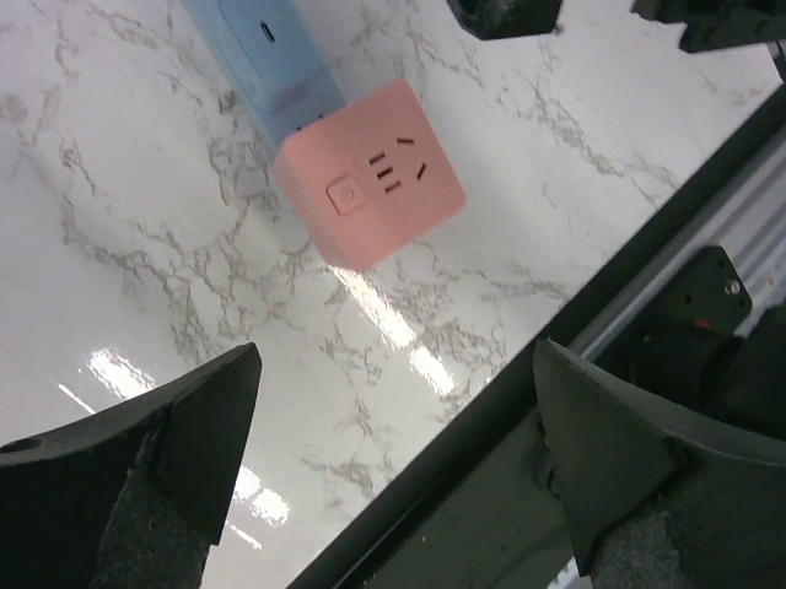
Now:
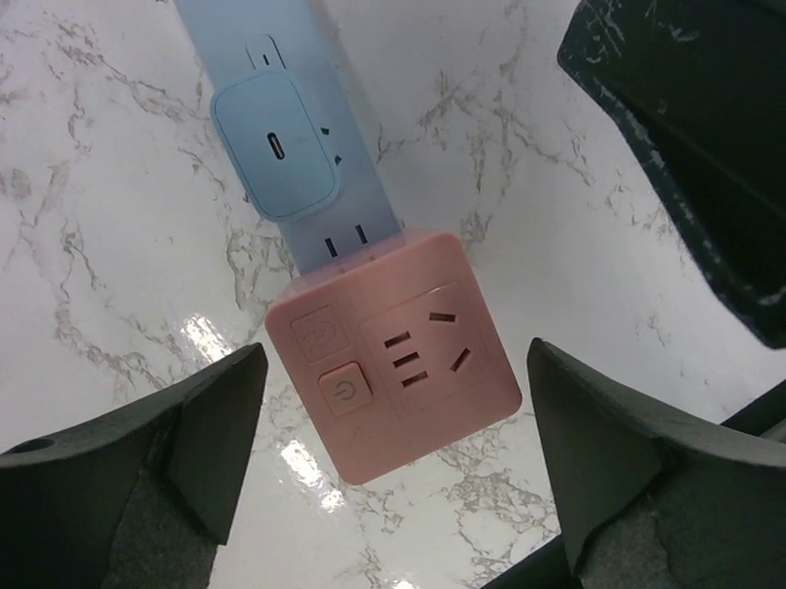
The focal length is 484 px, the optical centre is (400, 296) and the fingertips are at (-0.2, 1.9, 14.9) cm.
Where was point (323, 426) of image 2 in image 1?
[333, 221]
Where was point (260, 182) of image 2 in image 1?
[258, 58]
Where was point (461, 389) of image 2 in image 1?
[424, 192]
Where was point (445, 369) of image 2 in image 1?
[412, 178]
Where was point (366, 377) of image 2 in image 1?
[359, 186]
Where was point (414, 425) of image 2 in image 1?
[397, 220]
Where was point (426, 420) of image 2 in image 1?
[405, 216]
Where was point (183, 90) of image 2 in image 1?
[155, 21]
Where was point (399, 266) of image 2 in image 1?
[371, 106]
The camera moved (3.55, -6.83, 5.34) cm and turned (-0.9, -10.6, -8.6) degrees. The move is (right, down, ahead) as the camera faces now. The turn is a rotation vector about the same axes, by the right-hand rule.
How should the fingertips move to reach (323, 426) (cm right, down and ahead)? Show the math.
In image 1: (333, 221)
Lens distortion: small
With the camera's turn undone = (333, 221) rotated by (0.9, 10.6, 8.6) degrees = (435, 211)
Parallax in y = 211 - 426 = -215 px
Pixels from centre = 211 - 296 = -85 px
Depth = (focal length * move down - pixels from centre * move ahead) / parallax = (484 * (-6.83) - (-85) * 5.34) / (-215) = (-3305.72 - (-453.9)) / (-215) = -2851.82 / (-215) = 13.3 cm
Right of the camera = (x - centre x) * depth / focal length = (323 - 400) * 13.3 / 484 = -2.1 cm
Down from the camera = (y - centre y) * depth / focal length = (426 - 296) * 13.3 / 484 = 3.6 cm
Offset = (right, down, depth) - fingertips = (-2.1, 3.6, 13.3) - (-0.2, 1.9, 14.9) = (-1.9, 1.7, -1.6) cm
Would closing now pinch that exact spot? yes
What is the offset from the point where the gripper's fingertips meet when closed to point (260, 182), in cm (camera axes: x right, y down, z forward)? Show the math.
In image 1: (258, 58)
Lens distortion: small
With the camera's turn undone = (258, 58) rotated by (0.9, 10.6, 8.6) degrees = (387, 44)
Parallax in y = 44 - 182 = -138 px
Pixels from centre = 44 - 296 = -252 px
Depth = (focal length * move down - pixels from centre * move ahead) / parallax = (484 * (-6.83) - (-252) * 5.34) / (-138) = (-3305.72 - (-1345.68)) / (-138) = -1960.04 / (-138) = 14.2 cm
Right of the camera = (x - centre x) * depth / focal length = (260 - 400) * 14.2 / 484 = -4.1 cm
Down from the camera = (y - centre y) * depth / focal length = (182 - 296) * 14.2 / 484 = -3.3 cm
Offset = (right, down, depth) - fingertips = (-4.1, -3.3, 14.2) - (-0.2, 1.9, 14.9) = (-3.9, -5.2, -0.7) cm
Would closing now pinch that exact spot? no
